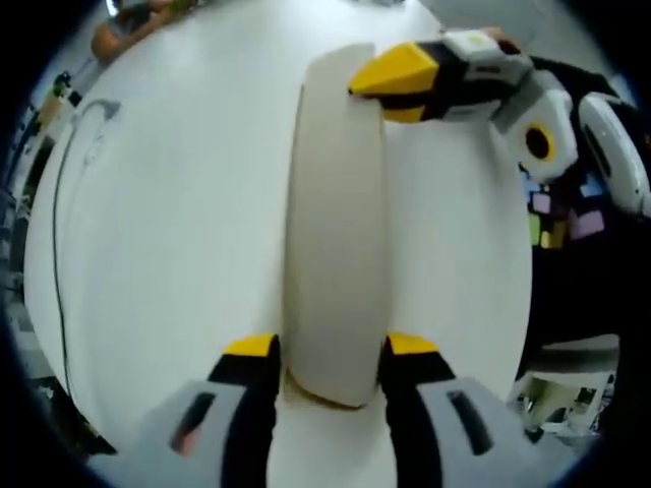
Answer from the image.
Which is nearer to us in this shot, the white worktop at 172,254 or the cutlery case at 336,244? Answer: Looks like the cutlery case.
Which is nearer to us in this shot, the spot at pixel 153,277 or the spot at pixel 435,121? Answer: Looks like the spot at pixel 153,277.
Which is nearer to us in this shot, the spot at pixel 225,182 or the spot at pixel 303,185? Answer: Looks like the spot at pixel 303,185.
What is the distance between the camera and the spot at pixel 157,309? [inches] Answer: That's 4.4 in.
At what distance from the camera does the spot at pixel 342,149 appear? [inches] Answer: Depth: 4.1 in.
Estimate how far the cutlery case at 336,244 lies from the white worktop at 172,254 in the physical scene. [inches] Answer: Estimated: 4.7 in.
